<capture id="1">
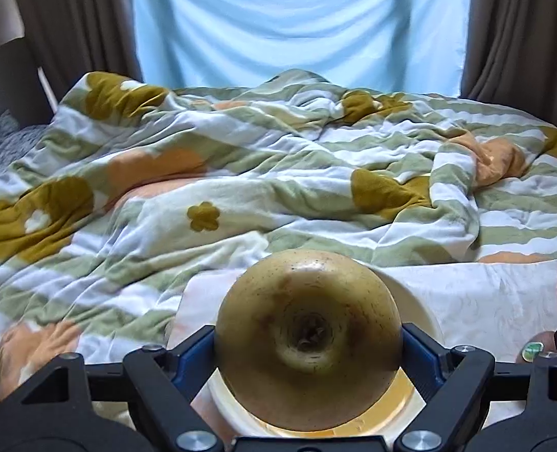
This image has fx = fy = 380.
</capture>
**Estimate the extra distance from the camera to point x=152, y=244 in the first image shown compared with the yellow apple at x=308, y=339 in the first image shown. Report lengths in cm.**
57.2

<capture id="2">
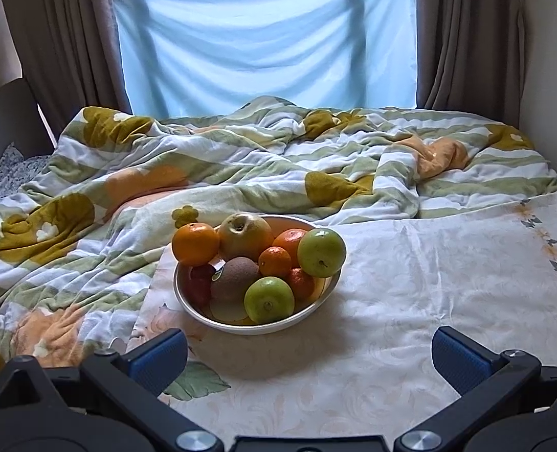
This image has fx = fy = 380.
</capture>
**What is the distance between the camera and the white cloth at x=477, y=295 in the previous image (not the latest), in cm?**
35.1

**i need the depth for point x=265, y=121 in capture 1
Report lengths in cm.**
92.2

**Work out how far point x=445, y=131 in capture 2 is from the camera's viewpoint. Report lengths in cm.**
118.0

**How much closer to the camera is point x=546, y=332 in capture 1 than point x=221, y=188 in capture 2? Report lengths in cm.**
64.6

